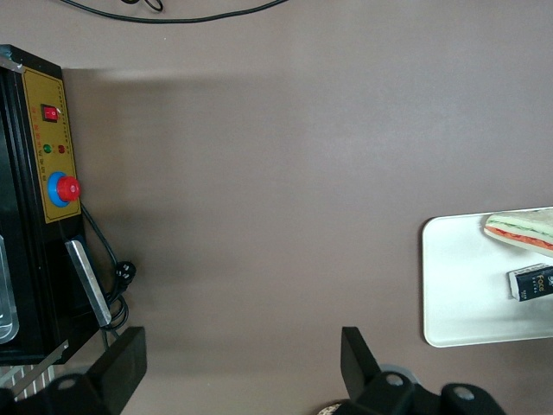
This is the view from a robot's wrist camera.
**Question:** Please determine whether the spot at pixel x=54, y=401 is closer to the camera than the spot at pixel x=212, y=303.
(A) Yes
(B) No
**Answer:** (A)

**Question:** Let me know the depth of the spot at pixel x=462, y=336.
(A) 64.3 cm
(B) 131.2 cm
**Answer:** (A)

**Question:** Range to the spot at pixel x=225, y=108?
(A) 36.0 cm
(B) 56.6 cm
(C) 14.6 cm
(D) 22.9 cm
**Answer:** (B)

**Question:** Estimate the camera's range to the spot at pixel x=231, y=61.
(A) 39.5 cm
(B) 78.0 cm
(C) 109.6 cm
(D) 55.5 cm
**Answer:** (D)

